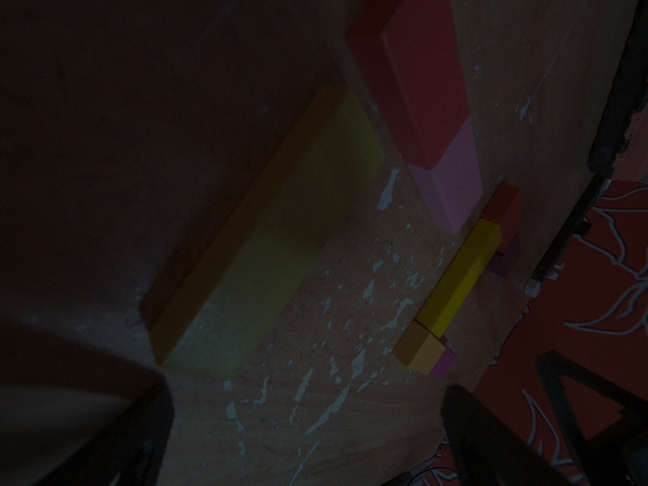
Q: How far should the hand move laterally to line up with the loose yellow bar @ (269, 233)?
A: 0.010 metres to the left
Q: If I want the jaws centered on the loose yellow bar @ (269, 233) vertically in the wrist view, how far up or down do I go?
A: 0.053 metres up
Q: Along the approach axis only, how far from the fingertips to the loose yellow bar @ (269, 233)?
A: 0.011 metres
